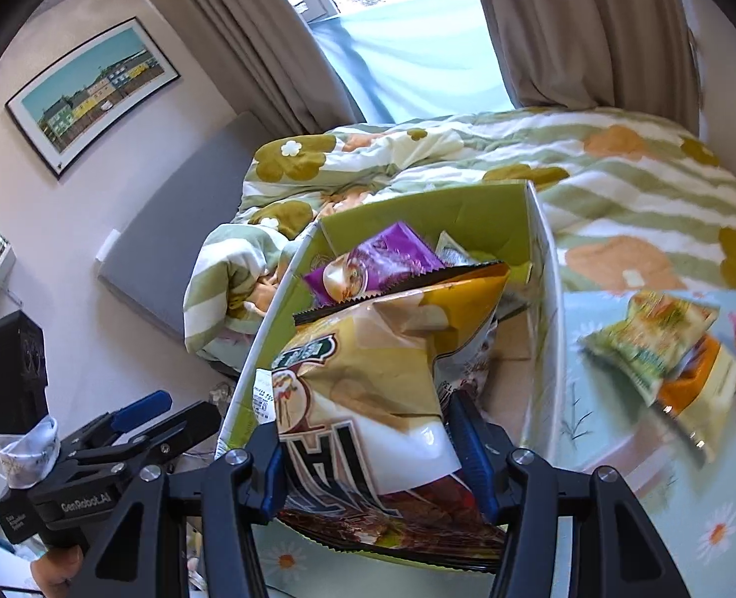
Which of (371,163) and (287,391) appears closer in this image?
(287,391)

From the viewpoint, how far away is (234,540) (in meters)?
0.05

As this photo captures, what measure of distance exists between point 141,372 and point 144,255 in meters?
0.45

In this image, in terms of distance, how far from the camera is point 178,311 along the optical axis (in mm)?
976

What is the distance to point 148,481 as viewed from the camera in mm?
59

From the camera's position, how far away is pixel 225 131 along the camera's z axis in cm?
116.2

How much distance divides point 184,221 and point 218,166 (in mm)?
313

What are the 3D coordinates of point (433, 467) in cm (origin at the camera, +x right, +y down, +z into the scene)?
(1.8, 4.5, 7.2)

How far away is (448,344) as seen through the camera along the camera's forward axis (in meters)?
0.10

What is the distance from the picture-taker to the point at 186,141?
1056 mm

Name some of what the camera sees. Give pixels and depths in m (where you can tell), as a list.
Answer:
- large yellow chip bag (376, 359): 0.088 m
- box (540, 259)

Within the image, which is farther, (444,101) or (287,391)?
(444,101)

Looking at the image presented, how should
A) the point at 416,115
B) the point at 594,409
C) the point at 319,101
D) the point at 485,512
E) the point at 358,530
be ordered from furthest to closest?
the point at 416,115 → the point at 319,101 → the point at 594,409 → the point at 358,530 → the point at 485,512

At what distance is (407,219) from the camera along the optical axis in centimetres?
33.4

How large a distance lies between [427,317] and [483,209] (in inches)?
9.81

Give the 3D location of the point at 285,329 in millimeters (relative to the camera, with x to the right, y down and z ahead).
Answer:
(-84, 30, 305)

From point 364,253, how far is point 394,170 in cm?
82.9

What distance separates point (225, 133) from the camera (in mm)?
1164
